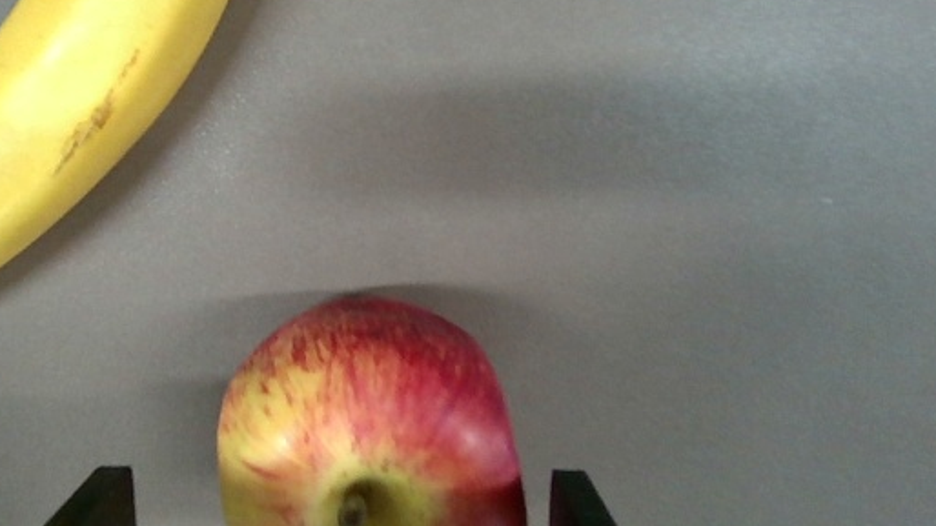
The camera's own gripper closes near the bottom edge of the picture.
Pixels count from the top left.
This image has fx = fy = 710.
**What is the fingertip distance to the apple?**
30 mm

